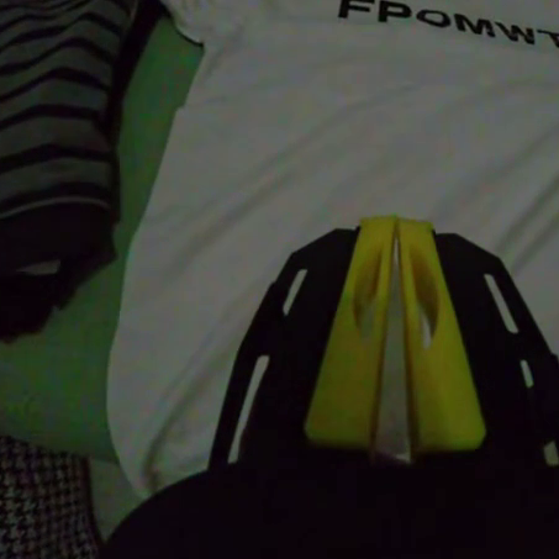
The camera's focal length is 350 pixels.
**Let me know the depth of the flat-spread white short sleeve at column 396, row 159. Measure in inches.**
16.4 inches

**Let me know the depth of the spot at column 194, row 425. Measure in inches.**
15.8 inches

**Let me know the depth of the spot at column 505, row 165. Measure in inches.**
15.1 inches

